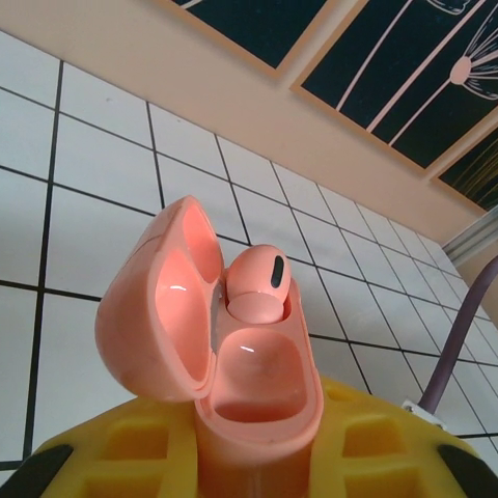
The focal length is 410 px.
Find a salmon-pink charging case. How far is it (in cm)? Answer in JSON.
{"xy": [254, 389], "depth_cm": 7.5}
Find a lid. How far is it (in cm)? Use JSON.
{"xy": [153, 315], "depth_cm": 6.1}
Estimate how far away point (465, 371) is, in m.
0.55
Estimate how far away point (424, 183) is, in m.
0.73
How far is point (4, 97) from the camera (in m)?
0.34
